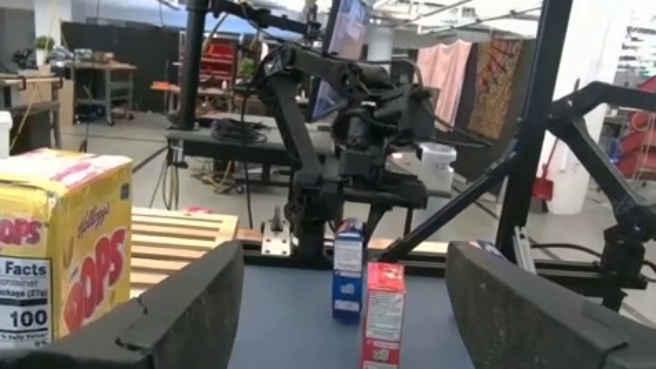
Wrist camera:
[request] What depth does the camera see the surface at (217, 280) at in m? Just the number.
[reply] 0.08
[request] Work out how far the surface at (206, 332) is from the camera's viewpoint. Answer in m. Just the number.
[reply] 0.08
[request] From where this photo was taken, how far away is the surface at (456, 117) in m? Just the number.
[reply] 5.21
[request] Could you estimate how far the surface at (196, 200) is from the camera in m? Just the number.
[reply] 3.49
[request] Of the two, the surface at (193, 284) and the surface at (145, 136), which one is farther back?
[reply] surface at (145, 136)
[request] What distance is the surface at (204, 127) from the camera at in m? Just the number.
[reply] 1.31
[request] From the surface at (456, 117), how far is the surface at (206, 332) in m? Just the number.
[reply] 5.40
